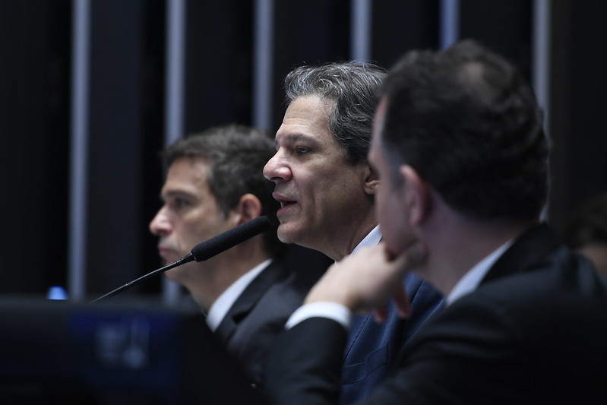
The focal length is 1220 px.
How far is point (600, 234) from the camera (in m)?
2.252
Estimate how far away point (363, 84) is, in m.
1.654
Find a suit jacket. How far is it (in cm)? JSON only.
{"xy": [260, 317], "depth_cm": 190.6}
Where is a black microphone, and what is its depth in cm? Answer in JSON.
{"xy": [207, 248], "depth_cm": 158.1}
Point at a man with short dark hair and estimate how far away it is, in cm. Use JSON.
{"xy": [339, 199], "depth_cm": 162.5}
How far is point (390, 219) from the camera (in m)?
1.186
